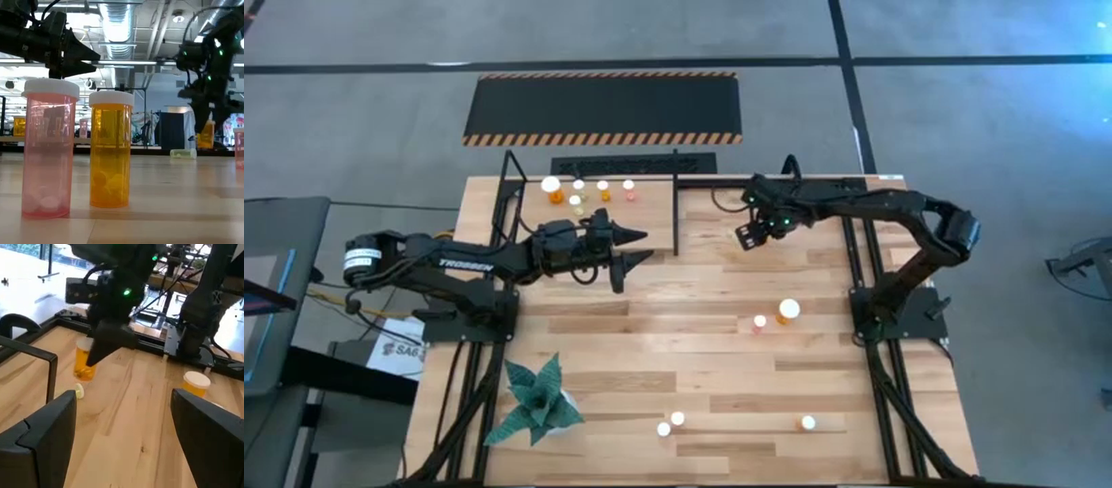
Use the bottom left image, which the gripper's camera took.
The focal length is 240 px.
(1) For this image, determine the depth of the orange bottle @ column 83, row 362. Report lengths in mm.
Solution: ~414 mm
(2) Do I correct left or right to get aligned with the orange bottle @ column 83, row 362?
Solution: left
